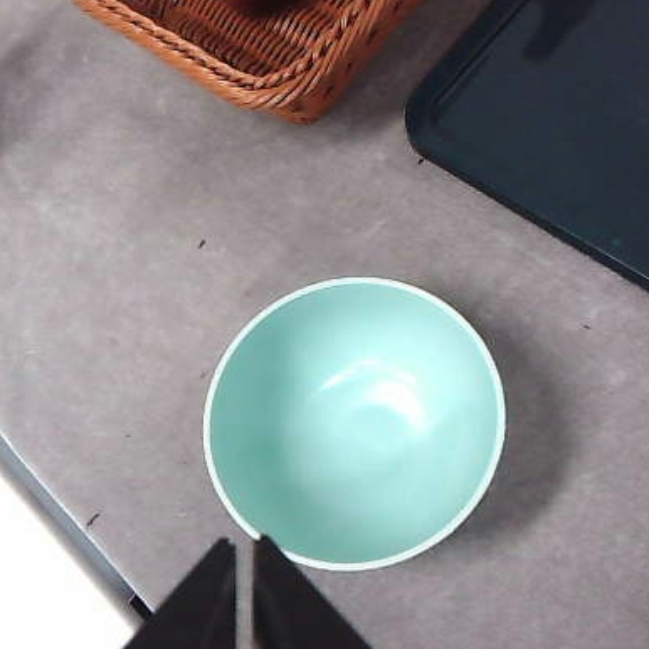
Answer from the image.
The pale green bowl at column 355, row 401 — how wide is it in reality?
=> About 11.8 centimeters, judging by the image.
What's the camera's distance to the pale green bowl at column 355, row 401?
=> Around 35.4 centimeters.
